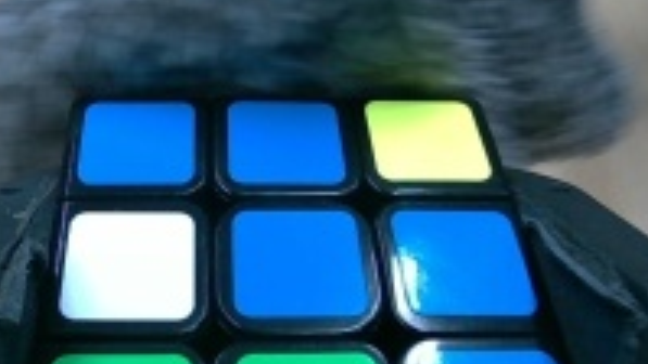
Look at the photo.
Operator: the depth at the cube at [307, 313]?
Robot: 8.1 centimeters
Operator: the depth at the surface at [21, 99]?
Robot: 11.7 centimeters
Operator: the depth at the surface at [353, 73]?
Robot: 10.8 centimeters
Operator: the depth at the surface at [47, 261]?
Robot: 8.2 centimeters
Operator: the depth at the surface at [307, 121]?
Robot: 10.1 centimeters
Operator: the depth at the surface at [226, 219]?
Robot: 8.9 centimeters
